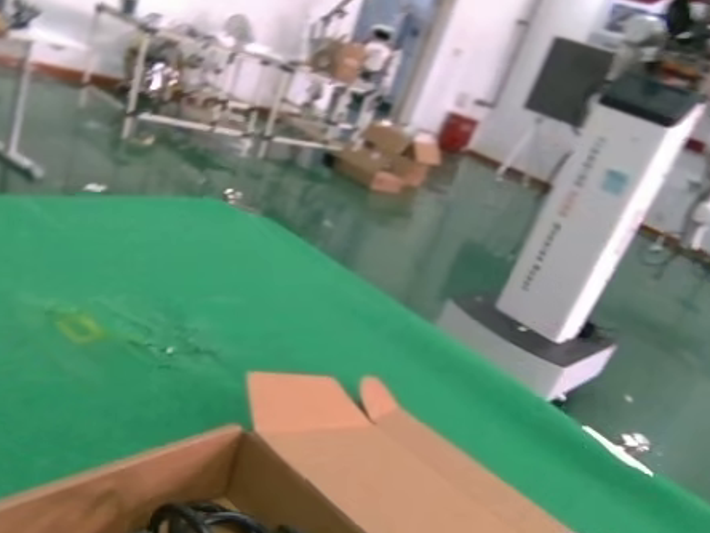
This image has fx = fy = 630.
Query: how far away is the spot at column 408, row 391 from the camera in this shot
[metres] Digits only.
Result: 0.62
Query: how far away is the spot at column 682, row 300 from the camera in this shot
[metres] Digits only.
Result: 4.76
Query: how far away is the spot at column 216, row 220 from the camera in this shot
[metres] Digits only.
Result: 0.87
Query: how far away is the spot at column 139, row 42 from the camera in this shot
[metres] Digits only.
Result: 4.52
